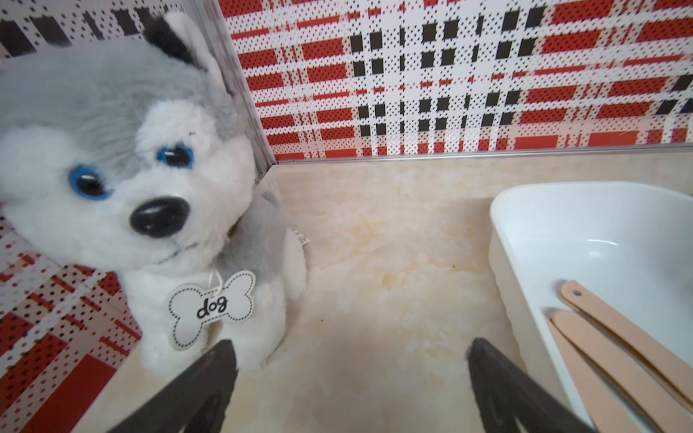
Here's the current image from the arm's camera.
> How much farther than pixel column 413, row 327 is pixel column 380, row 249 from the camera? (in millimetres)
72 mm.
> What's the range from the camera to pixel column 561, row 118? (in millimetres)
416 mm.
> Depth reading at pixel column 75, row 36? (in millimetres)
241 mm.
